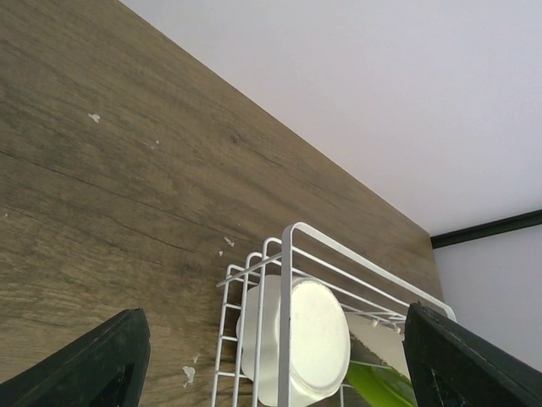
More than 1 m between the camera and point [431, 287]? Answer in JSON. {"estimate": false}
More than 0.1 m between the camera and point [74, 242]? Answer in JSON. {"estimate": true}
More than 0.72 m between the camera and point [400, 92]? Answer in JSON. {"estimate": false}
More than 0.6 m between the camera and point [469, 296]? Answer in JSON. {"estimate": true}
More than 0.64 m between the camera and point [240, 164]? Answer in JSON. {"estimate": false}
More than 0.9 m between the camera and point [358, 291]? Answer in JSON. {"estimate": false}
